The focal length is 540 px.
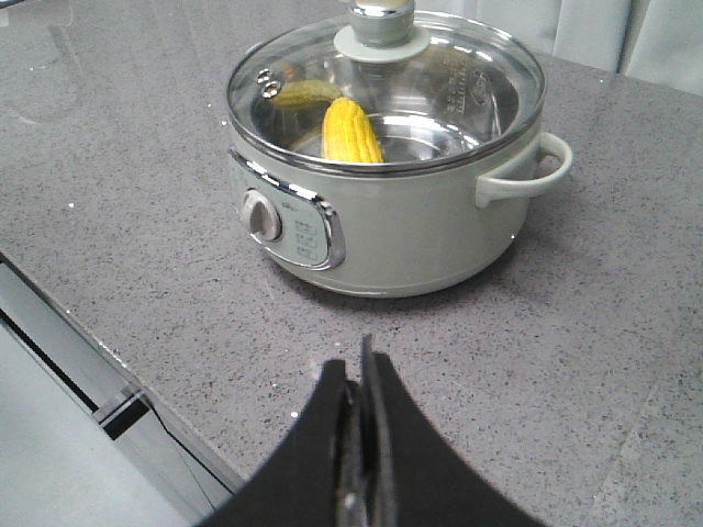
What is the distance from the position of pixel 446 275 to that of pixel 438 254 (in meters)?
0.03

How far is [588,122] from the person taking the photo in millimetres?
604

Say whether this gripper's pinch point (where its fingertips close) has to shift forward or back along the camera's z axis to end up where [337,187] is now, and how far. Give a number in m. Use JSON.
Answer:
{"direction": "forward", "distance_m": 0.227}

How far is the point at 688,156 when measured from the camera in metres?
0.55

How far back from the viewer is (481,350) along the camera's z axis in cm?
39.8

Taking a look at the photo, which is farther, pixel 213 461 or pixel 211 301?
pixel 211 301

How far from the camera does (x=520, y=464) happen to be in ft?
1.10

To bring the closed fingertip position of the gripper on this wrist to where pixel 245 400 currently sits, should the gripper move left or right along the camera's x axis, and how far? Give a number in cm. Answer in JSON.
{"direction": "left", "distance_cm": 7.5}

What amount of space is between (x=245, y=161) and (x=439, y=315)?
0.19 m

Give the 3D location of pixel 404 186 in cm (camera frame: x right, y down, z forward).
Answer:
(3.5, -4.0, 33.7)

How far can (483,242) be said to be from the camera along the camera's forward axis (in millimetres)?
392

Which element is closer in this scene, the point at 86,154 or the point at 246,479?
the point at 246,479

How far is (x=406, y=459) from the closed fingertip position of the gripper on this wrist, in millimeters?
42

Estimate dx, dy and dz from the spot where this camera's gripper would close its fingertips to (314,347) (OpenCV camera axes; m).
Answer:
(-0.028, 0.041, 0.291)

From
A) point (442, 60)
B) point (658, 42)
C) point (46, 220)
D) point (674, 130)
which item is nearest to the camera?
point (442, 60)

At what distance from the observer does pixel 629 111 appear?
615 millimetres

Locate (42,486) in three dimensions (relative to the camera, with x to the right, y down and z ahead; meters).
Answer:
(-0.541, 0.418, 0.965)

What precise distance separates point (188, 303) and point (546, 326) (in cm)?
28.4

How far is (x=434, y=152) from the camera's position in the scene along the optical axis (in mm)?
500

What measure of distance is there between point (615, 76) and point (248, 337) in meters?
0.55

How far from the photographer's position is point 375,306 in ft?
1.42

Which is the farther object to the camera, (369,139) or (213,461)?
(369,139)

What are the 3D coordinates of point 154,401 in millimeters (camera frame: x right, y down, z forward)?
(-140, 109, 394)

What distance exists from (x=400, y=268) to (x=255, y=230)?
4.26 inches

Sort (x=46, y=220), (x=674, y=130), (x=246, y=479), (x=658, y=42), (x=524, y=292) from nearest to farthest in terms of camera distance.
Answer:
1. (x=246, y=479)
2. (x=524, y=292)
3. (x=46, y=220)
4. (x=674, y=130)
5. (x=658, y=42)

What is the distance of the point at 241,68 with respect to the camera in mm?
437

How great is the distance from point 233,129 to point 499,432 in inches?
10.95
